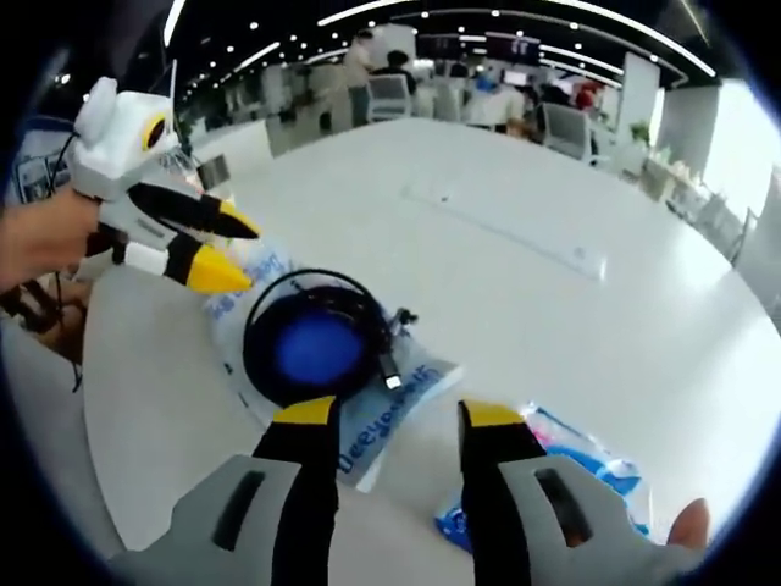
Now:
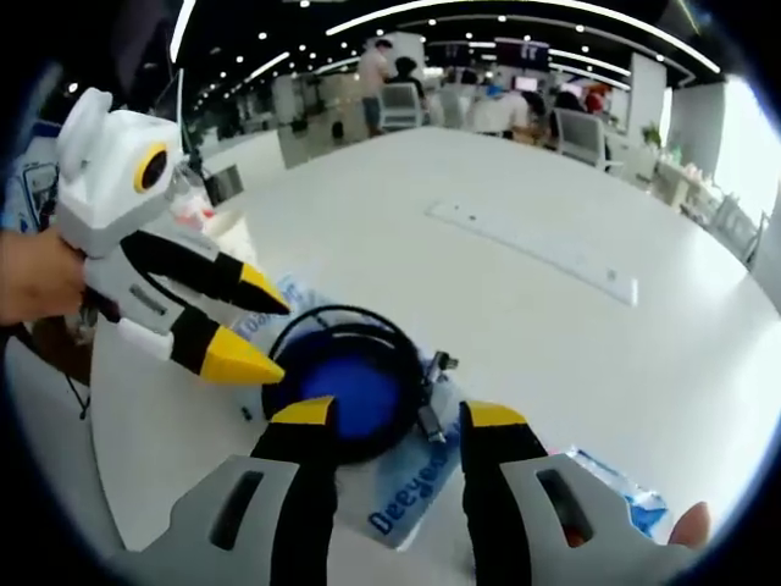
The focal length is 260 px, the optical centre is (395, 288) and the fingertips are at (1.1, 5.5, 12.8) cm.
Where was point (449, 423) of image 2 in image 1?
[409, 373]
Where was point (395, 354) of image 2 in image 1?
[361, 312]
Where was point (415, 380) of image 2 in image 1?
[377, 332]
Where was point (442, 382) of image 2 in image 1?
[403, 336]
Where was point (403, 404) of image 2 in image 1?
[366, 356]
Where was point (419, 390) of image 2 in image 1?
[379, 339]
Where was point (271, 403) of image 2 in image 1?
[250, 355]
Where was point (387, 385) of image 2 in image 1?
[351, 339]
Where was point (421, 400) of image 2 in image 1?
[381, 348]
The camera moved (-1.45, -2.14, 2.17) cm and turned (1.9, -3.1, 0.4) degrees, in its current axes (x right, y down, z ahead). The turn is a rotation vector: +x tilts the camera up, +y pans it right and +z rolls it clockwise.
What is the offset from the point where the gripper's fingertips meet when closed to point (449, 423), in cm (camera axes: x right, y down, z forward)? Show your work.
In image 1: (409, 373)
Lens distortion: too large to triangulate
Depth ~ 14.1 cm
Right of the camera ~ 3.3 cm
Down from the camera ~ 8.2 cm
From the fingertips = (right, down, depth) - fingertips = (3.3, 8.2, 14.1) - (1.1, 5.5, 12.8) = (2.2, 2.7, 1.3) cm
Between the fingers? no
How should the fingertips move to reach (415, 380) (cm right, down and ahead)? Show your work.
In image 1: (377, 332)
Lens distortion: too large to triangulate
Depth ~ 15.3 cm
Right of the camera ~ 1.2 cm
Down from the camera ~ 5.7 cm
From the fingertips = (right, down, depth) - fingertips = (1.2, 5.7, 15.3) - (1.1, 5.5, 12.8) = (0.1, 0.2, 2.5) cm
Between the fingers? no
